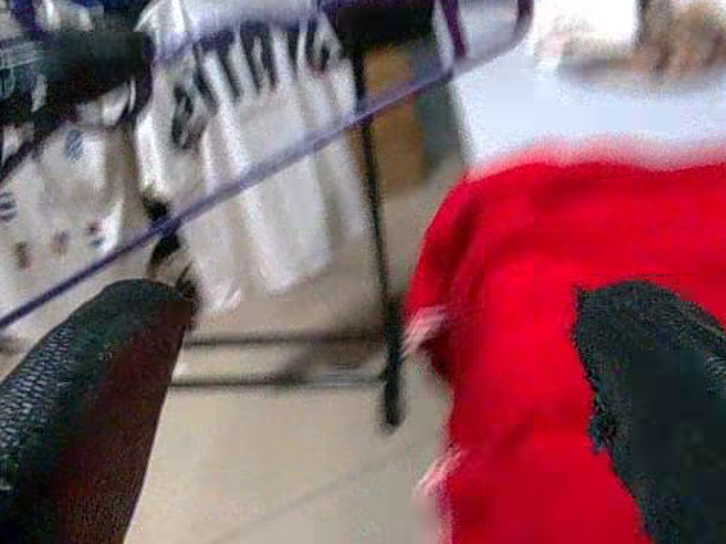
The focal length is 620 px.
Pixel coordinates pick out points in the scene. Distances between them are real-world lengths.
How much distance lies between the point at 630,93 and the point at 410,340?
24.7 cm

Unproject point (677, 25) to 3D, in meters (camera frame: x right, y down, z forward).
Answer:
(0.260, -0.204, 0.508)

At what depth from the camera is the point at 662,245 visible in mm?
274

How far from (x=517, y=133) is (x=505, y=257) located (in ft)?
0.474

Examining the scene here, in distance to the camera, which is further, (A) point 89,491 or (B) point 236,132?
(B) point 236,132

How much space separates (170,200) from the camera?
3.216 feet

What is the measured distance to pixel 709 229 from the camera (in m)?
0.270

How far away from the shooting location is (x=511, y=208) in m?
0.337

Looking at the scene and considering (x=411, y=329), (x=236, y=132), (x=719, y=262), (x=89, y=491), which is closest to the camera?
(x=89, y=491)

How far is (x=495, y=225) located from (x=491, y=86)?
0.742ft

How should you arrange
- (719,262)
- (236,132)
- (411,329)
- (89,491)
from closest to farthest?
(89,491) < (719,262) < (411,329) < (236,132)

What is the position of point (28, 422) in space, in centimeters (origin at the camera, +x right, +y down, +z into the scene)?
(-3.4, 1.5, 6.1)

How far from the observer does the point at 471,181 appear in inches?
14.91

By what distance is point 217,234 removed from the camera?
1058mm

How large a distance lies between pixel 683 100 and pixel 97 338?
18.37 inches

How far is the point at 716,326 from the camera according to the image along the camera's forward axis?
8.2 centimetres

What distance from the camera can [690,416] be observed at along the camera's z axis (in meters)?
0.074

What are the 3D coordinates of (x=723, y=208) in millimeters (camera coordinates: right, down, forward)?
(162, -29, 281)

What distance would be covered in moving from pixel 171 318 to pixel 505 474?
0.507ft

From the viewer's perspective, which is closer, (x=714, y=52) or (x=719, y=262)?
(x=719, y=262)

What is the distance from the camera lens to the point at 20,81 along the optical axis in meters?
0.229

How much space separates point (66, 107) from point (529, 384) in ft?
0.686
